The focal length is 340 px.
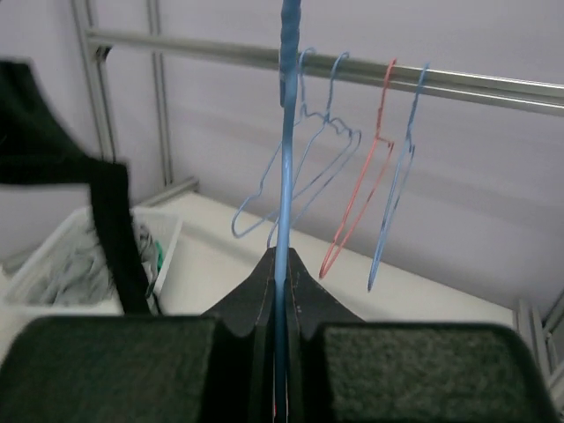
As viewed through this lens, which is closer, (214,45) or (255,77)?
(214,45)

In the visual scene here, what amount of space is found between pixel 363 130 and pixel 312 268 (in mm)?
364

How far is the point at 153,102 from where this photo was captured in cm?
110.2

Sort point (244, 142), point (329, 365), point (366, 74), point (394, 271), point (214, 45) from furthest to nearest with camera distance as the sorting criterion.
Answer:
point (244, 142) > point (394, 271) > point (214, 45) > point (366, 74) > point (329, 365)

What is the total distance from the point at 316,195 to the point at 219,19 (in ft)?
1.796

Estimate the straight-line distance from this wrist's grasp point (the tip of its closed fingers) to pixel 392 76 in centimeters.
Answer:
38.8

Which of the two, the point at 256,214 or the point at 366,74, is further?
the point at 256,214

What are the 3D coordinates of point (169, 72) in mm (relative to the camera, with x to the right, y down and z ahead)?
(-354, -447, 1066)

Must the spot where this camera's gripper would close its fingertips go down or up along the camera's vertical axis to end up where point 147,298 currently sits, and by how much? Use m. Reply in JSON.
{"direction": "down", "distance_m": 0.066}

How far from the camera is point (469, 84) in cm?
41.0

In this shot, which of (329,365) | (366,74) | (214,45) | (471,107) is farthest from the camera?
(471,107)

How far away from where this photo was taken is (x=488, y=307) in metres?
0.807

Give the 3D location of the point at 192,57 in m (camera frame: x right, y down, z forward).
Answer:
(-0.164, -0.287, 0.620)

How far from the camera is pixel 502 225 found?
76.5 centimetres

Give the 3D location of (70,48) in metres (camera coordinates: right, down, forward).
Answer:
(-0.513, -0.402, 0.819)

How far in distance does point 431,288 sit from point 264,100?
0.653 metres

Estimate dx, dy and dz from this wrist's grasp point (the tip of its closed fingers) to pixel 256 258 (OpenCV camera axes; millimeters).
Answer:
(-67, 94, 749)

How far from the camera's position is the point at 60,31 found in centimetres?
79.1

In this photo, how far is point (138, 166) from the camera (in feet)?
3.719

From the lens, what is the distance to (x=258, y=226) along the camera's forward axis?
103.3cm

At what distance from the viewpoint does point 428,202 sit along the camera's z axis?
2.716 feet

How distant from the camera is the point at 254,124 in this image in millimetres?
989

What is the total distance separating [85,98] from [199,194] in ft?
1.507

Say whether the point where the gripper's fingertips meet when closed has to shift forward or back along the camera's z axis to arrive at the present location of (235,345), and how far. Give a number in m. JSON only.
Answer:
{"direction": "back", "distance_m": 0.106}

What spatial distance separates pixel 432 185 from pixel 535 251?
261 mm

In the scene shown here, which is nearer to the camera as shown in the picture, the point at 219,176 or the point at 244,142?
the point at 244,142

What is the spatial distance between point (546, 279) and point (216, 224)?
2.758ft
